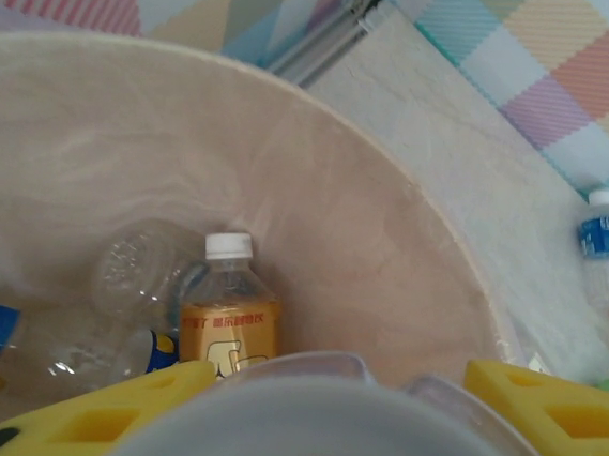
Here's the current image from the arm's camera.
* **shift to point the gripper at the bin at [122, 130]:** 88 mm to the left; 32 mm up
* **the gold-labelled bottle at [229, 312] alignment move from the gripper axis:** 64 mm to the left; 85 mm down
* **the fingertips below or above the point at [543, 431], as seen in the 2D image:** above
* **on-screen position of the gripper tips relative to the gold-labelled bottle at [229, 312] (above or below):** below
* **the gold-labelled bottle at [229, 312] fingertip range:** 171 mm
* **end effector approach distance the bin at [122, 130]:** 102 mm
